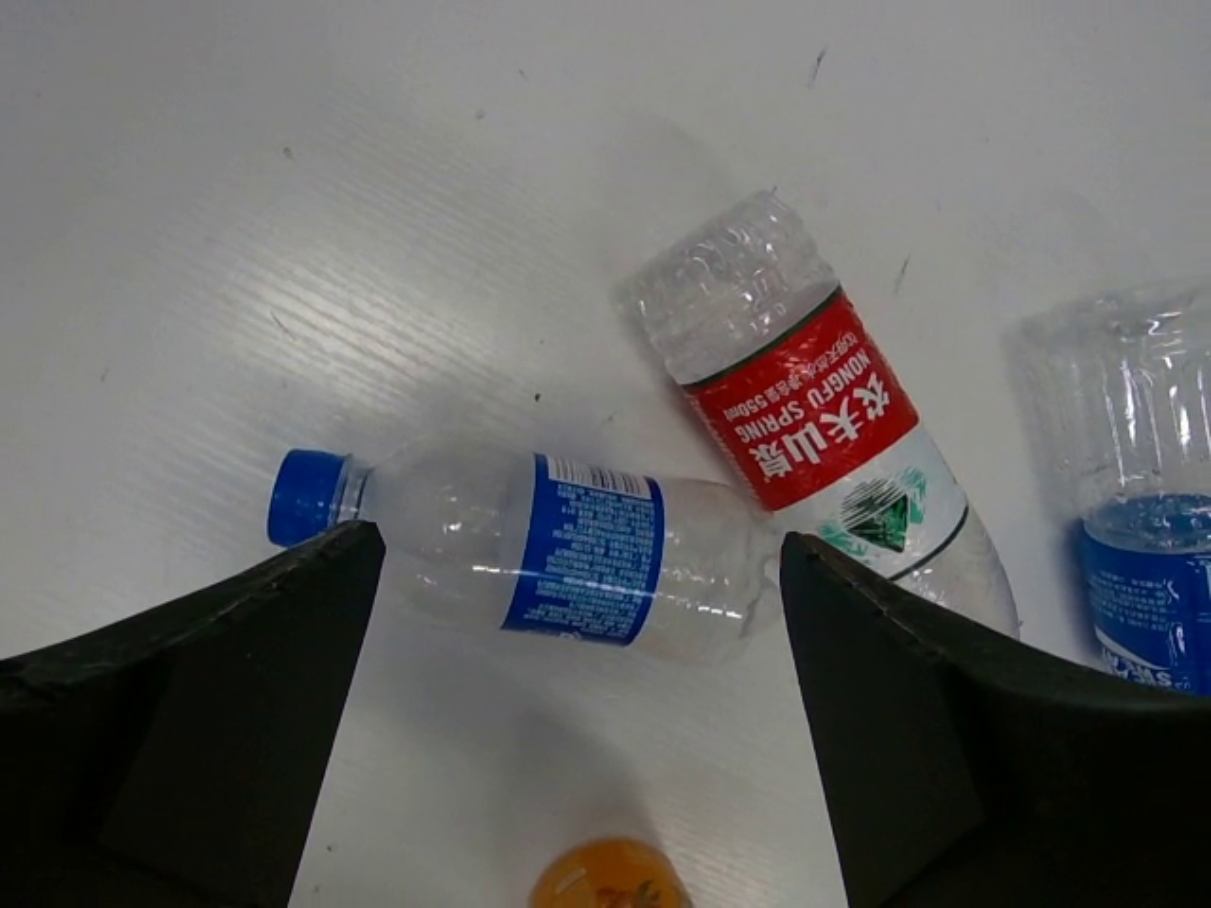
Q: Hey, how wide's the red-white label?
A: 5.7 centimeters
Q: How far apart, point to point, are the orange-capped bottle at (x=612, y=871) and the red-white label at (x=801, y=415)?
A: 17.3 centimeters
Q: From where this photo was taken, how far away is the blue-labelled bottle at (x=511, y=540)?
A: 21.0 centimeters
